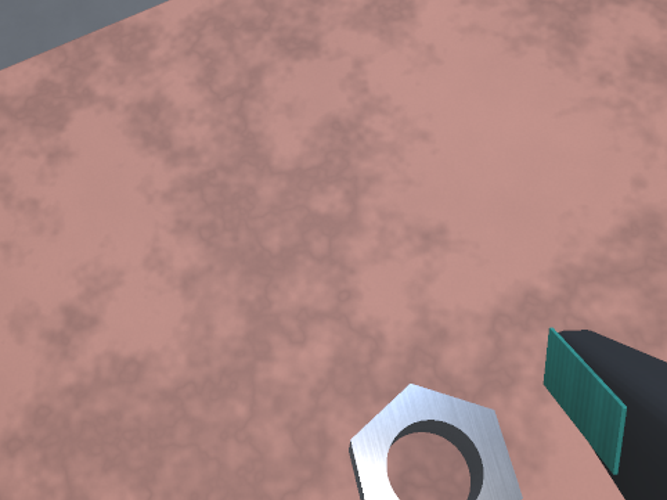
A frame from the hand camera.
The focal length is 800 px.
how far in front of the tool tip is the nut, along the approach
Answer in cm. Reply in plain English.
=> The nut: 7.2 centimetres.
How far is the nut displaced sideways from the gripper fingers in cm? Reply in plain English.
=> It comes to 6.1 centimetres to the right.
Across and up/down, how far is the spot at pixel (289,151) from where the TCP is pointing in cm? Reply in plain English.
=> 2.2 centimetres to the right and 0.0 centimetres up should do it.
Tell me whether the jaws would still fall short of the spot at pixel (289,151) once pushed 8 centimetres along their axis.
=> Yes.
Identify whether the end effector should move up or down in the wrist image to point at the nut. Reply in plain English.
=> It's down.
